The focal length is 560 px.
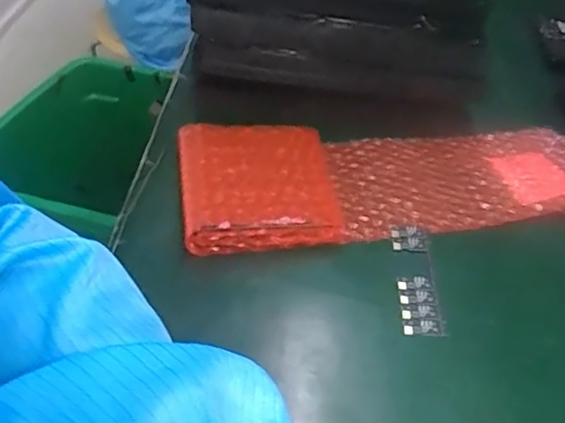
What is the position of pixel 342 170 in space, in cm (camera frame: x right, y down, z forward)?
(5.1, -3.4, 46.3)

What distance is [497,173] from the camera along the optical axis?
0.469 m

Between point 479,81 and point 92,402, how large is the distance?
0.391 meters

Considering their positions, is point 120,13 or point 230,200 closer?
point 230,200

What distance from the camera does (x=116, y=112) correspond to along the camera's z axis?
34.29 inches

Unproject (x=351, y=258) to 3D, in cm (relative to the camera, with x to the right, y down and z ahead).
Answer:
(5.0, 3.4, 39.5)

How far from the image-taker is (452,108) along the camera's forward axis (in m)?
0.484

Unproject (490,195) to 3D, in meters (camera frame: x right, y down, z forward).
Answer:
(0.172, -0.014, 0.447)

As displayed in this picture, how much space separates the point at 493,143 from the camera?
0.505 metres

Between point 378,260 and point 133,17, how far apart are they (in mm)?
900

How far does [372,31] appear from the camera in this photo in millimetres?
456

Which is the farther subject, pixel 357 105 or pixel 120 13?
pixel 120 13

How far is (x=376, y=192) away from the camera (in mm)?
443

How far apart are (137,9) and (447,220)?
0.883 metres

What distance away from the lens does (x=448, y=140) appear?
0.497m

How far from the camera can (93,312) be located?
262 mm

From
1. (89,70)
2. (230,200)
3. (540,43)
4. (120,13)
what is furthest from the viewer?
(120,13)

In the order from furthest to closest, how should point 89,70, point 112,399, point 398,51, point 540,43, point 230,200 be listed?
point 89,70 → point 540,43 → point 398,51 → point 230,200 → point 112,399

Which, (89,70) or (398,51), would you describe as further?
(89,70)

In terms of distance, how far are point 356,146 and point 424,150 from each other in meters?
0.061

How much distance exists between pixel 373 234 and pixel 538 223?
0.435ft

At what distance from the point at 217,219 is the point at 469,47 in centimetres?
25.5

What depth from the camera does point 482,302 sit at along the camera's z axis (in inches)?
14.24
